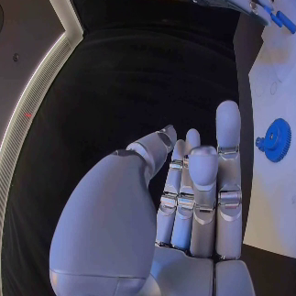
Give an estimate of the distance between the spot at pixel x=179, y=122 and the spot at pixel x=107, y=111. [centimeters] 45.0 centimeters
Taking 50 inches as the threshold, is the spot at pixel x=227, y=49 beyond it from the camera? no
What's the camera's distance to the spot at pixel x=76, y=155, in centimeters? 72.1 centimeters
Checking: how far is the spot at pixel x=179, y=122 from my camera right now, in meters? 0.613 meters
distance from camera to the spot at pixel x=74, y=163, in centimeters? 70.4 centimeters
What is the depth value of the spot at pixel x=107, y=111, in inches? 30.2 inches
